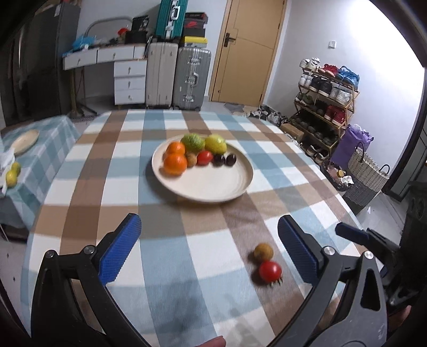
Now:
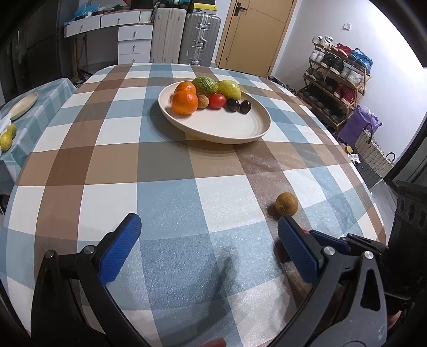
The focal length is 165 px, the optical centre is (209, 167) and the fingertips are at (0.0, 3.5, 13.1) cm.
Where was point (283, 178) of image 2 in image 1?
[263, 228]
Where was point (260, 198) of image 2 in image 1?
[241, 249]
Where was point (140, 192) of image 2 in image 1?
[143, 249]
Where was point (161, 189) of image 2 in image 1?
[159, 246]
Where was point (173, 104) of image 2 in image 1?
[165, 166]
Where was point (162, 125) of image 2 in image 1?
[156, 185]
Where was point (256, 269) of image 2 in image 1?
[239, 303]
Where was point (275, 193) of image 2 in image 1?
[255, 242]
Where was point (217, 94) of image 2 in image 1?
[204, 151]
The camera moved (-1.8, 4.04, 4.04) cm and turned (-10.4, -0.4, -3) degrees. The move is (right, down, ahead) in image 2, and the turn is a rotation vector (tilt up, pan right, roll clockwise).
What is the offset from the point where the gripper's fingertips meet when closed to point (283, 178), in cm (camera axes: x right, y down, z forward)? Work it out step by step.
Match in image 1: (263, 228)
Lens distortion: small
With the camera's turn undone = (263, 228) rotated by (10.4, 0.4, 3) degrees = (259, 198)
Disparity in x = 259 - 283 = -24 px
Pixels from centre = 259 - 209 = 50 px
Depth = (focal length · move right - pixels from centre · move ahead) / disparity = (165 · (-1.8) - 50 · 4.04) / (-24) = (-297 - 202) / (-24) = -499 / (-24) = 20.8 cm
Right of the camera ≈ 10.1 cm
Down from the camera ≈ 1.6 cm
Offset = (right, down, depth) - fingertips = (10.1, 1.6, 20.8) - (0.0, 3.5, 13.1) = (10.1, -1.9, 7.7) cm
Between the fingers? no
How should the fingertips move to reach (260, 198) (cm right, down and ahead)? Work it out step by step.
Match in image 1: (241, 249)
Lens distortion: large, but it mostly cancels out here
With the camera's turn undone = (241, 249) rotated by (10.4, 0.4, 3) degrees = (237, 216)
Disparity in x = 237 - 260 = -23 px
Pixels from centre = 237 - 209 = 28 px
Depth = (focal length · move right - pixels from centre · move ahead) / disparity = (165 · (-1.8) - 28 · 4.04) / (-23) = (-297 - 113.12) / (-23) = -410.12 / (-23) = 17.8 cm
Right of the camera ≈ 5.7 cm
Down from the camera ≈ 3.6 cm
Offset = (right, down, depth) - fingertips = (5.7, 3.6, 17.8) - (0.0, 3.5, 13.1) = (5.7, 0.1, 4.7) cm
Between the fingers? no
